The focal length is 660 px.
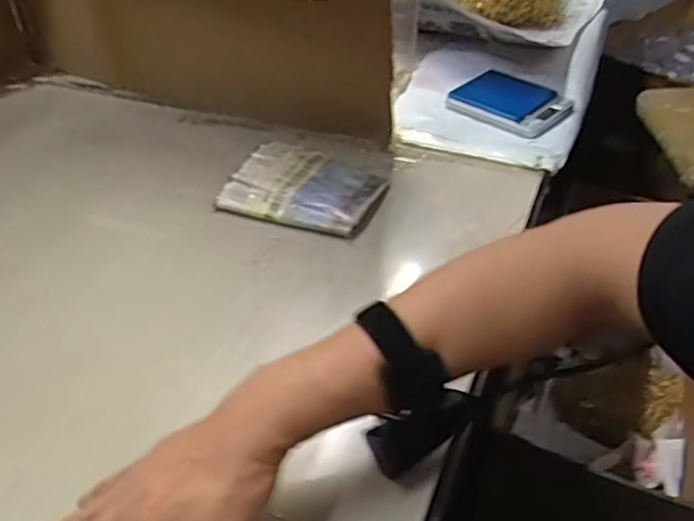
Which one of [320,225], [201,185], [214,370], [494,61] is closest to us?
[214,370]

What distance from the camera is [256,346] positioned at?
499mm

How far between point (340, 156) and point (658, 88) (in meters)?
1.02

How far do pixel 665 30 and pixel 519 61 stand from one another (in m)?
1.24

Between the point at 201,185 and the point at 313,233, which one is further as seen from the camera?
the point at 201,185

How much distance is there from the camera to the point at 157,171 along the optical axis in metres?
0.71

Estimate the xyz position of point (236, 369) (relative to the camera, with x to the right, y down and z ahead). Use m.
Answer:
(-0.080, 0.080, 0.484)

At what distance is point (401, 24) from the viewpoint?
3.169 feet

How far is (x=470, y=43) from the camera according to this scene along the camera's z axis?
99.1cm

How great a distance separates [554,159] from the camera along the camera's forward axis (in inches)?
27.56

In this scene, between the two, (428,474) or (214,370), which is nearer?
(428,474)

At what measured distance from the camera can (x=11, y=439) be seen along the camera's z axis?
462mm

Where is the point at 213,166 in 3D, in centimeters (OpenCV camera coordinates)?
(-14.1, -9.9, 70.4)

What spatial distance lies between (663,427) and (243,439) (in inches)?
37.06

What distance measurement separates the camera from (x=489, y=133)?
76.0cm

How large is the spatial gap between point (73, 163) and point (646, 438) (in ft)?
3.16

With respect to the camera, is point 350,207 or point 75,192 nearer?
point 350,207

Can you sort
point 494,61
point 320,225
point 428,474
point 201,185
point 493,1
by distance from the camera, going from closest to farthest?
point 428,474 < point 320,225 < point 201,185 < point 494,61 < point 493,1

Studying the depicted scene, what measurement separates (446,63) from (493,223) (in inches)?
14.35

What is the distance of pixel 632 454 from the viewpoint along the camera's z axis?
1066mm

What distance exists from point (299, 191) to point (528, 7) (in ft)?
2.01

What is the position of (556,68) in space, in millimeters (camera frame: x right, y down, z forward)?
(287, -262, 883)

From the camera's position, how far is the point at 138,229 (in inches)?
25.42
